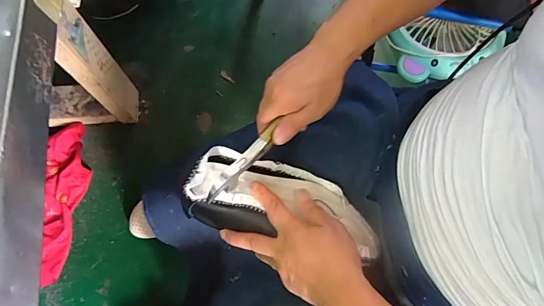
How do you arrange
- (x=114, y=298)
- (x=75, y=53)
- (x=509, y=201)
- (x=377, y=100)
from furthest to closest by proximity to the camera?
(x=114, y=298) → (x=75, y=53) → (x=377, y=100) → (x=509, y=201)

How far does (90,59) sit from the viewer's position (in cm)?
76.0

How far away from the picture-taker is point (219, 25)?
3.849ft

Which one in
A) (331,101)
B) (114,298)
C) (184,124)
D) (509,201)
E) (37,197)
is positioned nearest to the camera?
(509,201)

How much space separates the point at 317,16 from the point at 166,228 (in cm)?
90.8

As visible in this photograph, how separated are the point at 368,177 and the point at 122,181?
771 mm

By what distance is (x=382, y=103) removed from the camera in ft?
1.558

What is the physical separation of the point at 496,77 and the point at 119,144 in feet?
3.116

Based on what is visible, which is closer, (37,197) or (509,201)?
(509,201)

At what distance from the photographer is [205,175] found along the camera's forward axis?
43.6cm

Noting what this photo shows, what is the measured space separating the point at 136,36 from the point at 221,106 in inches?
13.96

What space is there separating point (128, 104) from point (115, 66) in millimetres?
103

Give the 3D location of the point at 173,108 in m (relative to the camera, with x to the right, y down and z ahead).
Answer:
(-0.285, -0.130, 1.058)

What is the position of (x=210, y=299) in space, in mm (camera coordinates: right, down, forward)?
(-89, 212, 524)

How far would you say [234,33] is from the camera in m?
1.165

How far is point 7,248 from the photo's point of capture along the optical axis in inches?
11.98

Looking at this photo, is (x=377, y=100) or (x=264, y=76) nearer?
(x=377, y=100)

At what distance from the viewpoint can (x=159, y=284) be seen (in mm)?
979

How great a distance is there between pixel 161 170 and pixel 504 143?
89.7 centimetres

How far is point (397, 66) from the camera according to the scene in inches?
29.21

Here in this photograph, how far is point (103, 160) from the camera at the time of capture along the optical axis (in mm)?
1028

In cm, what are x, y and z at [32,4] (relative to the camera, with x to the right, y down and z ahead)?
(-24.2, -15.1, 36.9)

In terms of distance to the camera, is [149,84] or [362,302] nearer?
[362,302]
